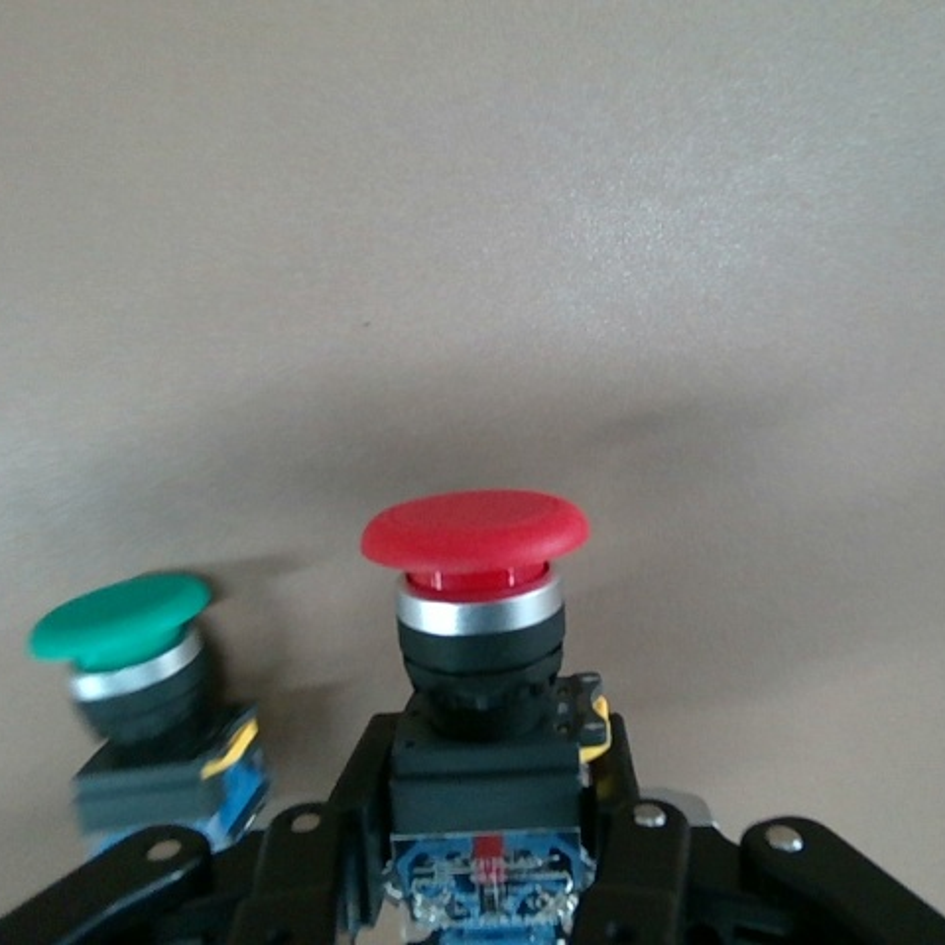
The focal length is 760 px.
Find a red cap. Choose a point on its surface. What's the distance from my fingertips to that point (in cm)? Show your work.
Where the fingertips would meet: at (495, 753), depth ≈ 16.4 cm
Red cap: at (483, 542), depth ≈ 12.7 cm
Ahead = object depth - fingertip depth = 12.7 - 16.4 = -3.7 cm
Right of the fingertips ≈ 0.0 cm
Down from the fingertips ≈ -4.9 cm
Straight-line distance = sqrt(ahead^2 + right^2 + down^2) = sqrt((-3.7)^2 + 0.0^2 + (-4.9)^2) = 6.1 cm
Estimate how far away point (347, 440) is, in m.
0.19
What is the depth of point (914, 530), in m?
0.20
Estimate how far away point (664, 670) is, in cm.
20.3
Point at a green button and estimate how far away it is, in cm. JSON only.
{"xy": [119, 625], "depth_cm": 17.8}
